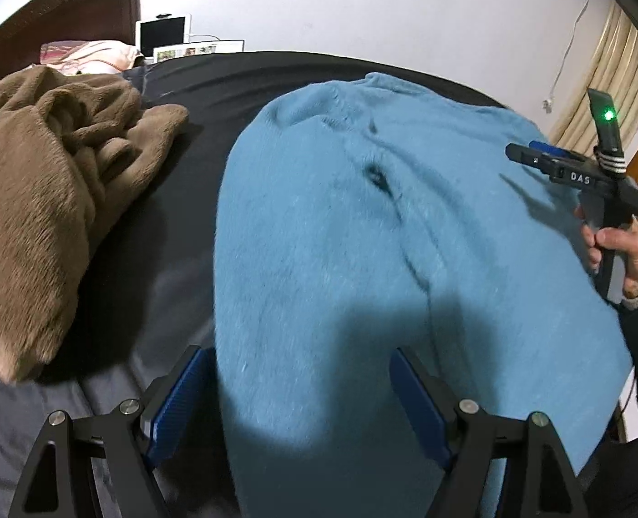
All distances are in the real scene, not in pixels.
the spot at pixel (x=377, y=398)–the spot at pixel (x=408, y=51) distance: 1136 millimetres
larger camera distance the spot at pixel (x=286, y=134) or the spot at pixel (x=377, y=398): The spot at pixel (x=286, y=134)
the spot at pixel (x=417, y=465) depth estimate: 102 millimetres
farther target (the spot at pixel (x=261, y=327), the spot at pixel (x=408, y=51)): The spot at pixel (x=408, y=51)
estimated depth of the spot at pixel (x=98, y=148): 143 millimetres
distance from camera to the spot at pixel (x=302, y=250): 152 millimetres
